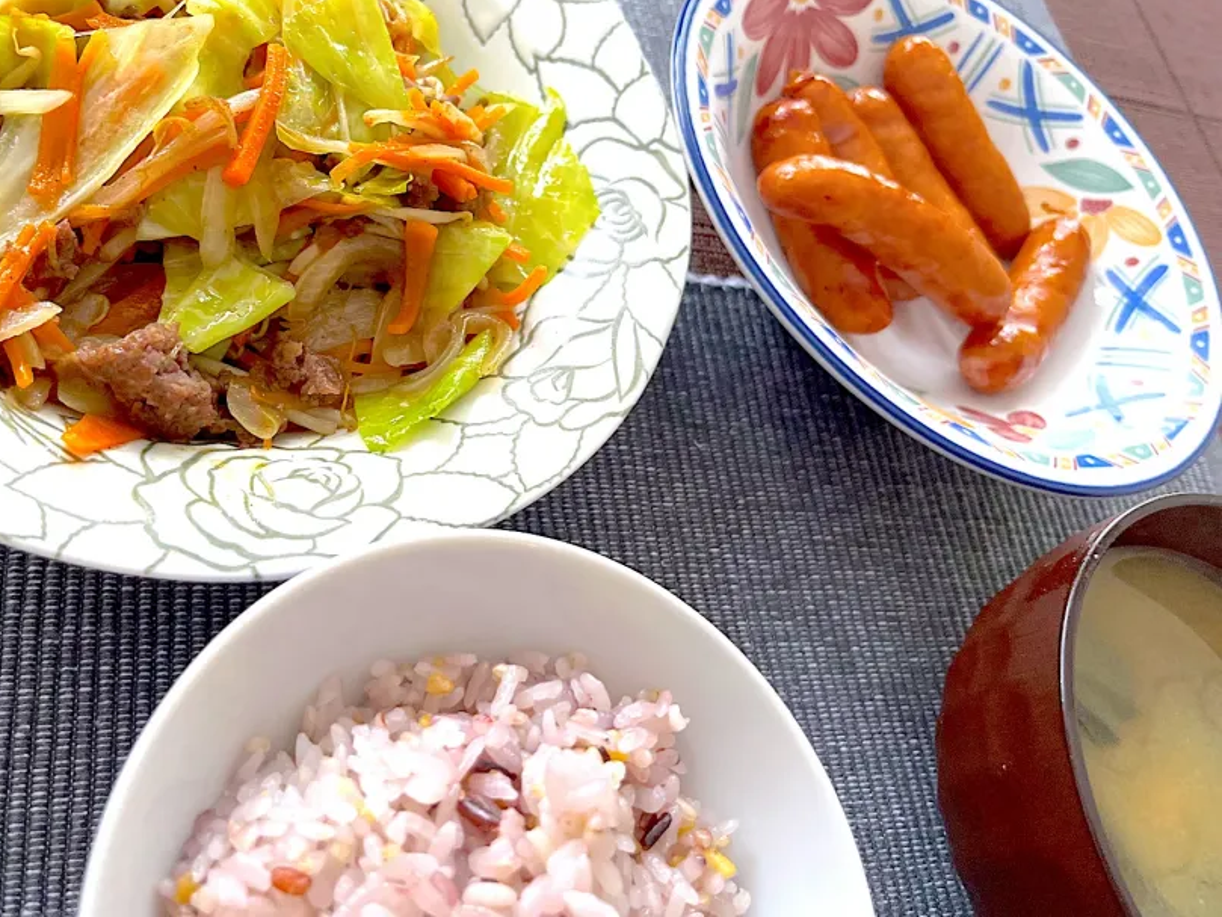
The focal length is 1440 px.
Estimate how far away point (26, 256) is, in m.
0.30
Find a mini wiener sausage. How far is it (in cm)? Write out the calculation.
Pixel: (894, 233)
Edge pixels: (777, 163), (1009, 299)
Apparent size = sqrt((1009 - 777)**2 + (299 - 163)**2) = 269 px
Real size ~ 6.9 cm
Distance from the camera = focal length * real size / apparent size = 1440 * 6.9 / 269 = 36.9 cm
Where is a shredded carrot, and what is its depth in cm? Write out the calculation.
Pixel: (61, 126)
Edge pixels: (44, 206), (73, 38)
Apparent size = sqrt((73 - 44)**2 + (206 - 38)**2) = 170 px
Real size ~ 3.6 cm
Distance from the camera = focal length * real size / apparent size = 1440 * 3.6 / 170 = 30.5 cm
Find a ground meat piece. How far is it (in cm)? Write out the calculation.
Pixel: (150, 381)
Edge pixels: (80, 345), (227, 425)
Apparent size = sqrt((227 - 80)**2 + (425 - 345)**2) = 167 px
Real size ~ 3.4 cm
Distance from the camera = focal length * real size / apparent size = 1440 * 3.4 / 167 = 29.3 cm
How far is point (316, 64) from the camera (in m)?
0.33
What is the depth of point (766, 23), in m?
0.41
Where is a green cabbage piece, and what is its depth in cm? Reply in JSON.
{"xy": [103, 121], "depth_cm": 31.3}
